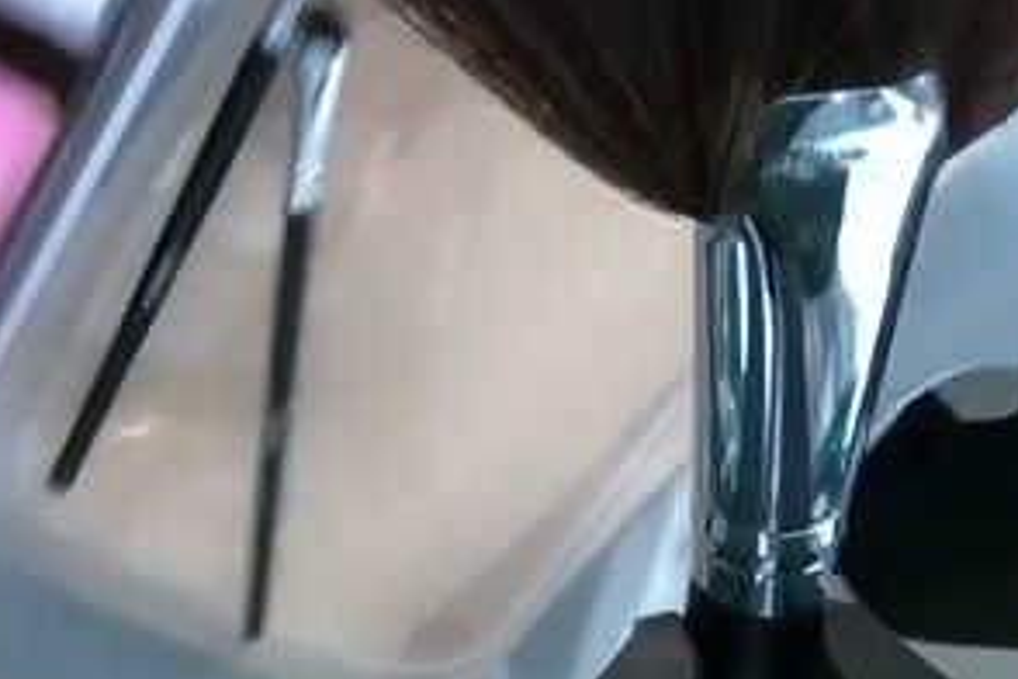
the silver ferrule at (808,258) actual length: 4 cm
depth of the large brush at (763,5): 7 cm
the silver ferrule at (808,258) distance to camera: 8 cm
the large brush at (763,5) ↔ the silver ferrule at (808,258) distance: 2 cm
